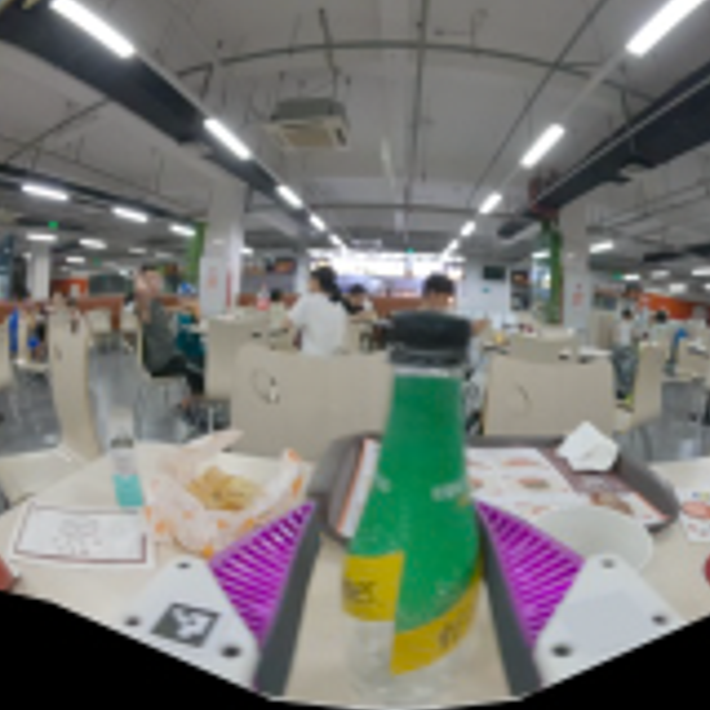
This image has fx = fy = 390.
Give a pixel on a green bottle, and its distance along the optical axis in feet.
(x=414, y=490), 0.4 feet
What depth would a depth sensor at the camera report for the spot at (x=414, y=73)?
10.9 feet
